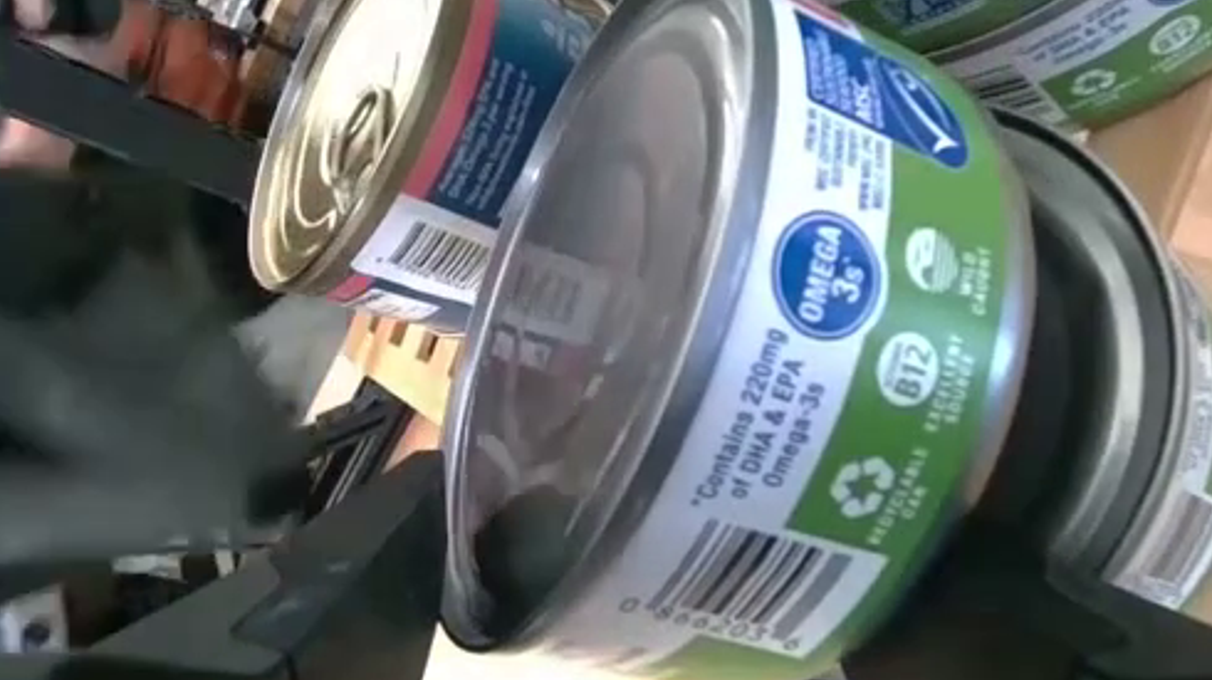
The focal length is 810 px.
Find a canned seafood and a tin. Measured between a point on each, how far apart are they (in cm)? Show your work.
Canned seafood: pixel (738, 382), depth ≈ 6.5 cm
Tin: pixel (1143, 28), depth ≈ 10.9 cm
Gap across the image ≈ 8.1 cm
Depth gap = 10.9 − 6.5 = 4.4 cm
Total distance = √(gap across the image² + depth gap²) = √(8.1² + 4.4²) = 9.2 cm
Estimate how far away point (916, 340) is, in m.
0.069
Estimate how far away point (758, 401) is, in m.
0.066
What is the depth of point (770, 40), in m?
0.071
